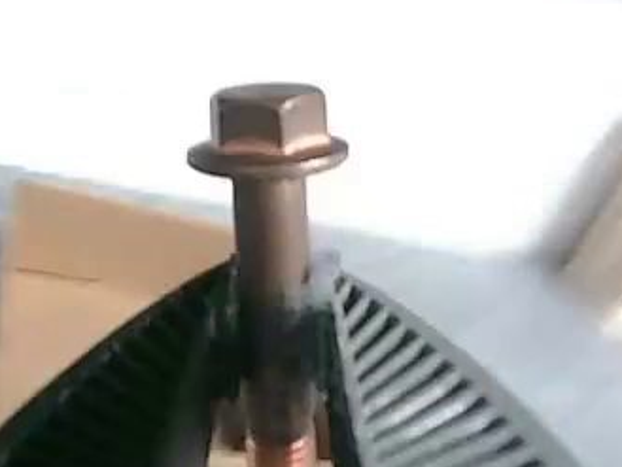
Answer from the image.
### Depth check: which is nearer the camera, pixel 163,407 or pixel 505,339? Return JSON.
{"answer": "pixel 163,407"}

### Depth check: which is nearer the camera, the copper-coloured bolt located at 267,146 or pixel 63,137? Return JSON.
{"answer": "copper-coloured bolt located at 267,146"}

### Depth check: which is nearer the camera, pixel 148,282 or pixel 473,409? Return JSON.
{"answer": "pixel 473,409"}

